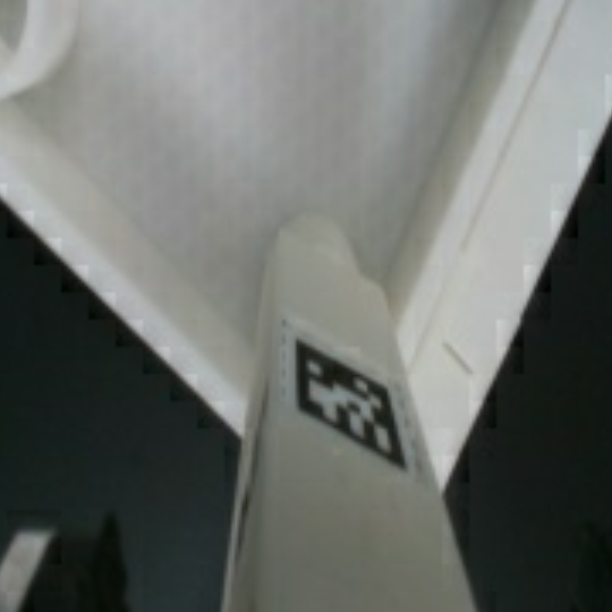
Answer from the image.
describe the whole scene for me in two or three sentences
a white panel with a raised rim fills the top of the view, with one corner pointing down and part of a curved white shape at the upper left. a long off-white piece carrying a black and white square marker extends up from the bottom to that corner. the background is very dark, and there are blurry shapes near the bottom left.

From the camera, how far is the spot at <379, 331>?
13.0 cm

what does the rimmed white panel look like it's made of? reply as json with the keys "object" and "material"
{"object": "rimmed white panel", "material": "plastic"}

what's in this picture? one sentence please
a long pale piece with a black and white square marker on it reaches up to the inside corner of a white panel with raised edges, over a dark background.

